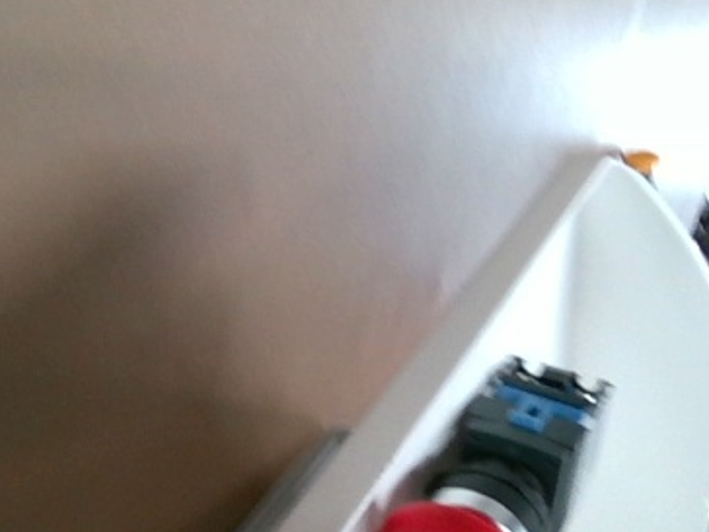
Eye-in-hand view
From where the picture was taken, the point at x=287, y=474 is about 414 mm away.
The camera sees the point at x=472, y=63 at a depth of 468 mm.
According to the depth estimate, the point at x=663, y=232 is 281 mm from the camera.
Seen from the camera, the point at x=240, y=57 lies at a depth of 294 mm.
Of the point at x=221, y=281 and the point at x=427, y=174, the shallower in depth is the point at x=221, y=281.
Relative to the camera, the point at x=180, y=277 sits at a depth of 297 mm.
